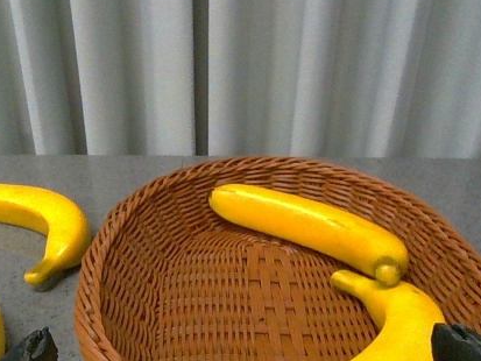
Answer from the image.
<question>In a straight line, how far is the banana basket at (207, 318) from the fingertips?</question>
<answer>approximately 236 mm</answer>
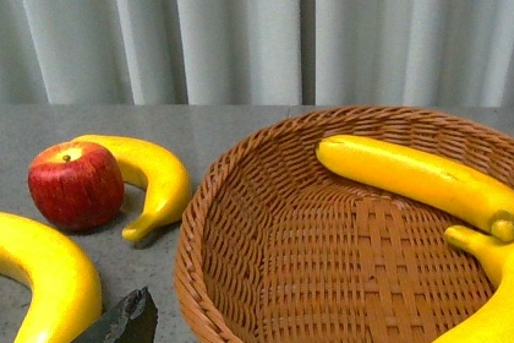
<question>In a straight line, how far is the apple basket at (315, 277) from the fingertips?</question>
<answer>approximately 235 mm</answer>
